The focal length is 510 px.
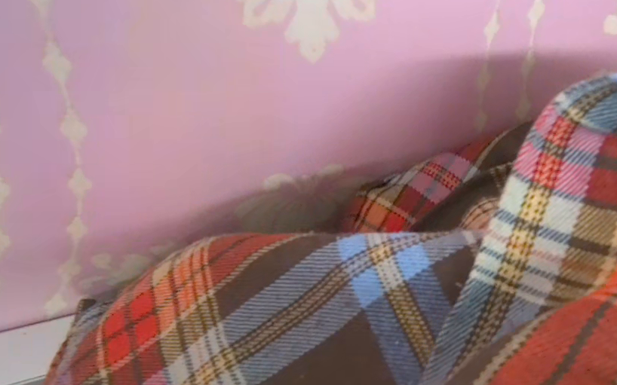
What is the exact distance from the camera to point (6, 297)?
213 mm

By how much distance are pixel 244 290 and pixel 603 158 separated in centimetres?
9.9

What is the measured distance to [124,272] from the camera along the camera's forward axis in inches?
8.53

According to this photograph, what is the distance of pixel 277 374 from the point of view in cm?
13.6

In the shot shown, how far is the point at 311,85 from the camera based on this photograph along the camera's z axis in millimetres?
162

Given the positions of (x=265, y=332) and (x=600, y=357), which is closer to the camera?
(x=600, y=357)

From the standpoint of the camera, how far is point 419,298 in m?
0.12

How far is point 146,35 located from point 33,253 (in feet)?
0.30

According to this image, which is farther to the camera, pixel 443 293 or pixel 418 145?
pixel 418 145

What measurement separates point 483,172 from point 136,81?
0.354ft

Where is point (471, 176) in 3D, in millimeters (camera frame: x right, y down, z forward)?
(59, -6, 179)

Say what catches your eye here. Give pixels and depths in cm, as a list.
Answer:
- pink wall (136,75): 15.0 cm

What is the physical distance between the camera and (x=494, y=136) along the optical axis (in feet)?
0.65

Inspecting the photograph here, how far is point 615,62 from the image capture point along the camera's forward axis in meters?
0.18

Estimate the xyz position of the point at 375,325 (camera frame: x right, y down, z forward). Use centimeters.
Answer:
(1.6, 3.0, 12.1)

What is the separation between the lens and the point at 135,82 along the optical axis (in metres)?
0.15

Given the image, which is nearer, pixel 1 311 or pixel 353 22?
pixel 353 22

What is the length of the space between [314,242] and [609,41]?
12.9 centimetres
